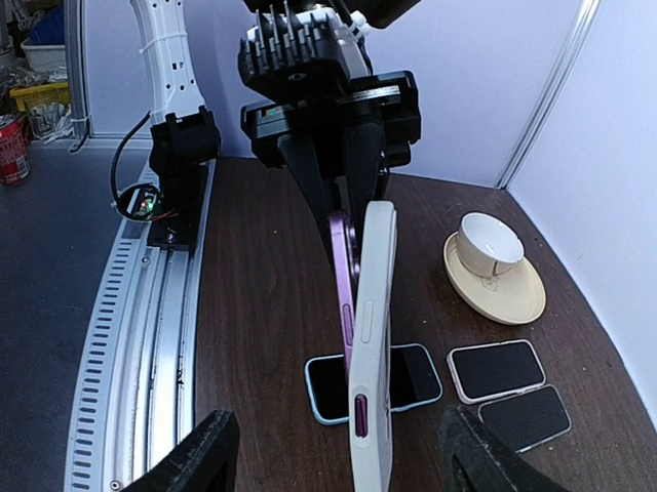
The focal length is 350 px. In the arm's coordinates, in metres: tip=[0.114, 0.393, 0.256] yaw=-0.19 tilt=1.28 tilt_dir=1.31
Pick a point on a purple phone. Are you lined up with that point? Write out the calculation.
Purple phone: at (343, 235)
Where the gripper would land if lowered straight down: below the image
Offset right in the image ≈ 0.003 m
Offset up in the image ≈ 0.086 m
Image right, in the arm's axes = (cos(yaw), sin(yaw)) = (cos(-0.19), sin(-0.19)) = (0.982, -0.189)
Image up, in the arm's axes = (-sin(yaw), cos(yaw)) = (0.189, 0.982)
Move = offset right × image right + offset up × image up = 0.003 × (0.982, -0.189) + 0.086 × (0.189, 0.982) = (0.019, 0.084) m
New position = tip + move = (0.114, 0.393) + (0.019, 0.084) = (0.133, 0.477) m
Length of the move = √(0.019² + 0.084²) = 0.086 m
Lined up (within 0.02 m)? 0.086 ≥ 0.02, so no
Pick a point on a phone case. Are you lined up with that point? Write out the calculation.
Phone case: at (464, 397)
Where the gripper would land if lowered straight down: below the image
Offset right in the image ≈ 0.208 m
Offset up in the image ≈ 0.121 m
Image right, in the arm's axes = (cos(yaw), sin(yaw)) = (cos(-0.19), sin(-0.19)) = (0.982, -0.189)
Image up, in the arm's axes = (-sin(yaw), cos(yaw)) = (0.189, 0.982)
Move = offset right × image right + offset up × image up = 0.208 × (0.982, -0.189) + 0.121 × (0.189, 0.982) = (0.227, 0.080) m
New position = tip + move = (0.114, 0.393) + (0.227, 0.080) = (0.341, 0.473) m
Length of the move = √(0.227² + 0.080²) = 0.241 m
Lined up (within 0.02 m)? 0.241 ≥ 0.02, so no
